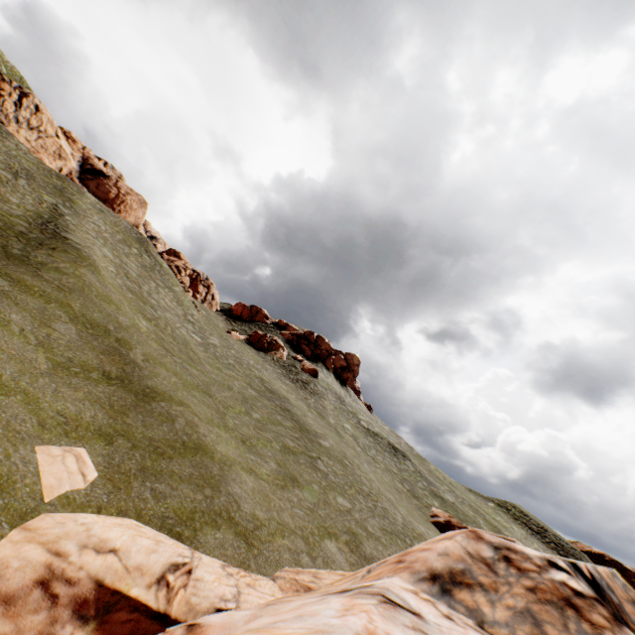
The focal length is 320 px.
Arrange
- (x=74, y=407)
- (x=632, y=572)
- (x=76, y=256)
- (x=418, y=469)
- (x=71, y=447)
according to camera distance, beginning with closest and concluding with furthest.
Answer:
(x=71, y=447) → (x=74, y=407) → (x=76, y=256) → (x=418, y=469) → (x=632, y=572)

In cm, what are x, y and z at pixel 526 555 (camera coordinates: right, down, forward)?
(459, 523, 698)

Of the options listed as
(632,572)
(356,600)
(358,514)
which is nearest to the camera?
(356,600)

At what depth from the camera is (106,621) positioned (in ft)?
18.4

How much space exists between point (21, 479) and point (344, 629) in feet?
25.5

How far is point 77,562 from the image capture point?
6098 mm

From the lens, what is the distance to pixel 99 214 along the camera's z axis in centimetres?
3547

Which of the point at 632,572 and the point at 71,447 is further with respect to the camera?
the point at 632,572

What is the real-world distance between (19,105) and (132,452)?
5087cm

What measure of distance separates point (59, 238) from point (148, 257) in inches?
678

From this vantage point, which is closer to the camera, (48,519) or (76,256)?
(48,519)

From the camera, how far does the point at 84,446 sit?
9242mm

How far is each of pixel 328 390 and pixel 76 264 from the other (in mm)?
34540

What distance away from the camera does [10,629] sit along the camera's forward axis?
4895 mm

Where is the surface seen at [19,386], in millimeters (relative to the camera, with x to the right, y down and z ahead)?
(-8371, 1936, 8914)

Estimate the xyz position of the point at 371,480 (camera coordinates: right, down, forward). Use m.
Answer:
(4.04, 12.19, 23.72)

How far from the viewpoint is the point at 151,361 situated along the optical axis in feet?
53.2

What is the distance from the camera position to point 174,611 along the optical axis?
616 cm

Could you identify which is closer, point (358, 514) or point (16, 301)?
point (16, 301)

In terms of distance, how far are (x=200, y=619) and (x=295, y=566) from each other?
5196 mm

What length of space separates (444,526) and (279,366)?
25646 millimetres

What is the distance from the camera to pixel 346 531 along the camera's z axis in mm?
14820

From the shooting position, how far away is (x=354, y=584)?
275 inches
